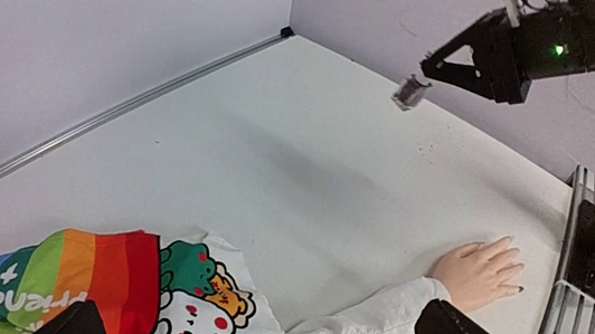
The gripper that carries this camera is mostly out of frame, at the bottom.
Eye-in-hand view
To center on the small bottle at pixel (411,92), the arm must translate right.
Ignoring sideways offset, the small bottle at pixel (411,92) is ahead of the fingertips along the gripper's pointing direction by 28 cm.
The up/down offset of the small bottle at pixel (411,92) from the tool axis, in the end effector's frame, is 3 cm down.
